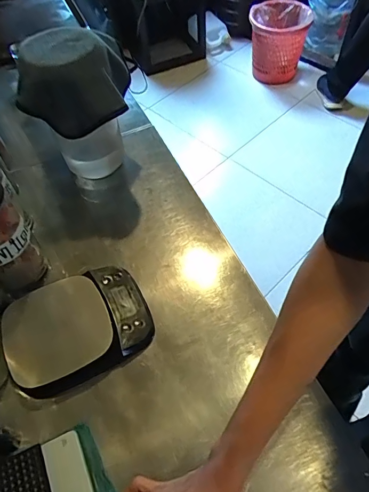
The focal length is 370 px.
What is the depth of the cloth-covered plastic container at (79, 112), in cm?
64.0
